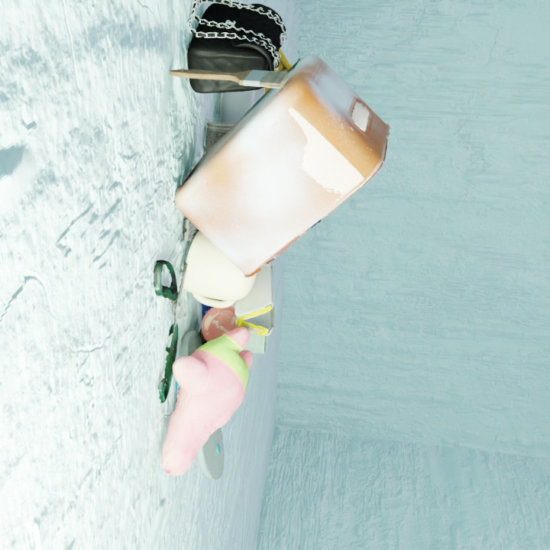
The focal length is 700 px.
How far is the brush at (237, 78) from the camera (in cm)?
83.5
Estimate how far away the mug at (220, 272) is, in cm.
106.2
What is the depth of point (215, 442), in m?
1.10
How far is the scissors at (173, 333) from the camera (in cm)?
93.9
